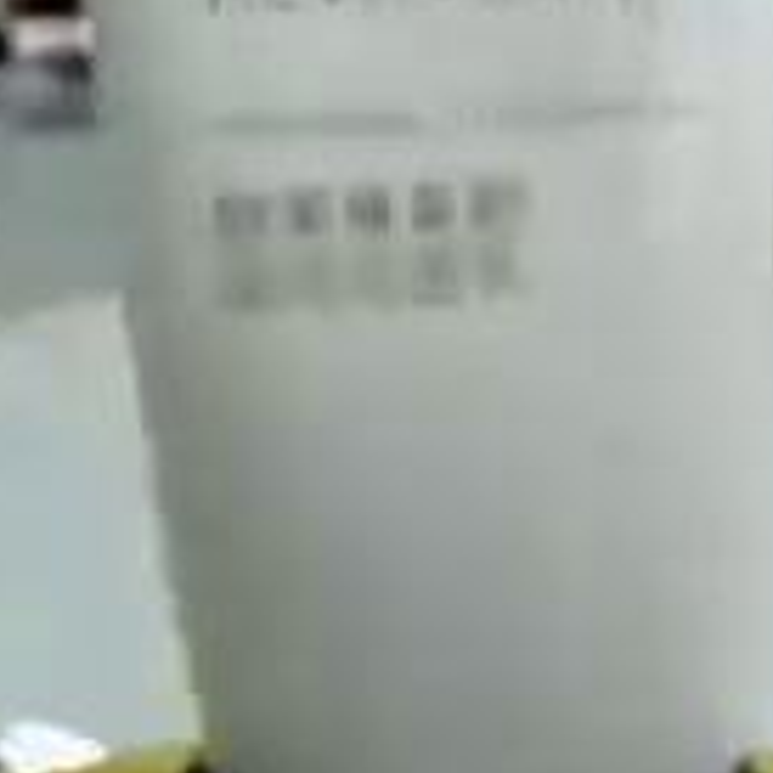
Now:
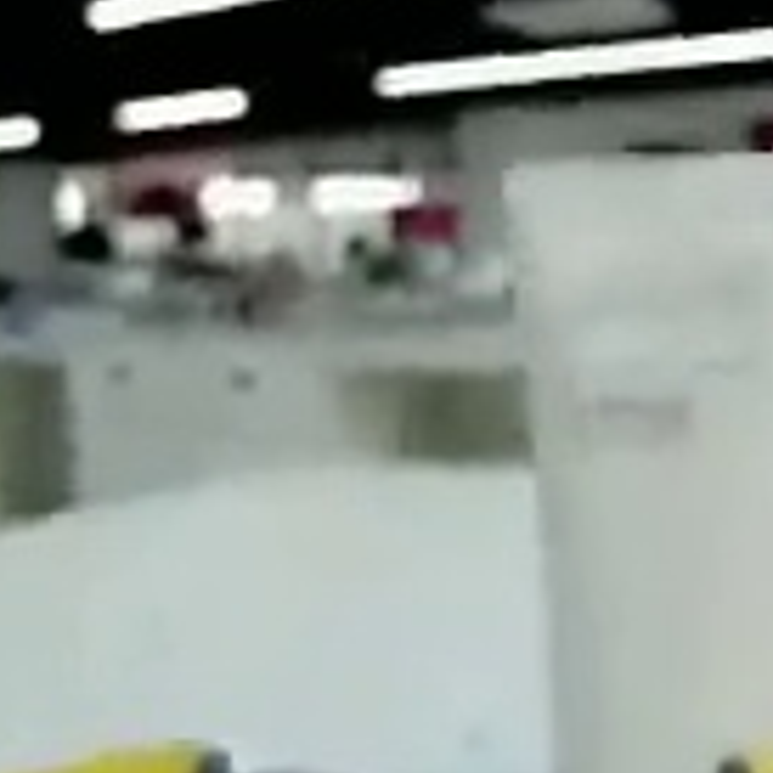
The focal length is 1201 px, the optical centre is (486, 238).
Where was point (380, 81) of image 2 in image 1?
out of view
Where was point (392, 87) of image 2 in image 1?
out of view
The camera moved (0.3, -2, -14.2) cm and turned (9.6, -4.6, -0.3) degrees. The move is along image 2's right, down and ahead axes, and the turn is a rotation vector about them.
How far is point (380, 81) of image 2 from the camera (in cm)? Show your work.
Match in image 1: out of view, so can't triangulate
Estimated depth ≈ 461.6 cm
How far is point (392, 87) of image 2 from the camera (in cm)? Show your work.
Match in image 1: out of view, so can't triangulate
Estimated depth ≈ 462.3 cm
